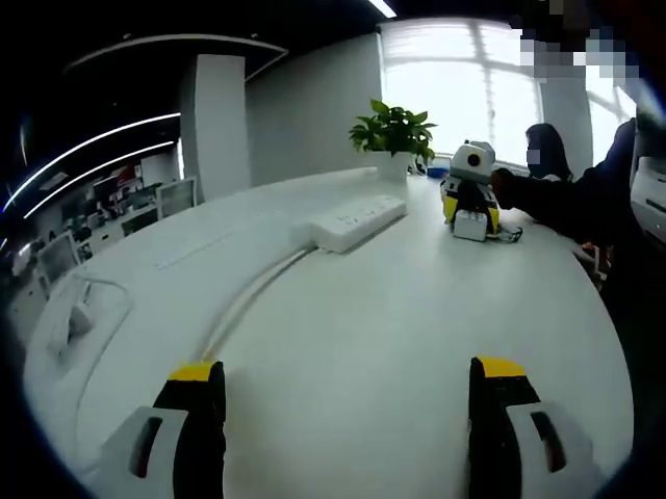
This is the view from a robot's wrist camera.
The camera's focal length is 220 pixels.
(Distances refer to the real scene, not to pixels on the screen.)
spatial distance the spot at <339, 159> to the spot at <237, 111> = 1749 millimetres
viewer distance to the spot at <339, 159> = 2448 millimetres
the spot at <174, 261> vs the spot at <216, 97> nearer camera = the spot at <174, 261>
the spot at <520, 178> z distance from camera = 318 millimetres
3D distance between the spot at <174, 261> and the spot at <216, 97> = 3180 millimetres
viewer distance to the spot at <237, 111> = 2372 millimetres
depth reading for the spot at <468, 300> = 168 millimetres
